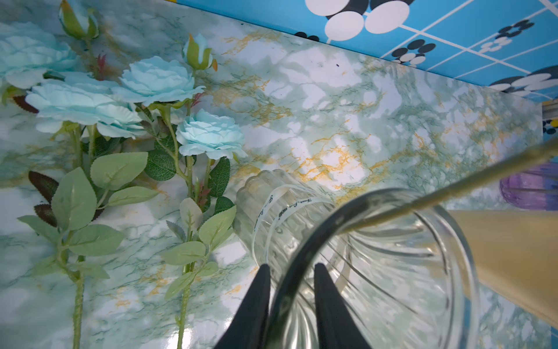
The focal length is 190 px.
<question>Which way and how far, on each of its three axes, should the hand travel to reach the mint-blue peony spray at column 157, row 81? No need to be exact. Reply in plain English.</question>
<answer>Roughly 11 cm to the left, 7 cm up and 12 cm forward.</answer>
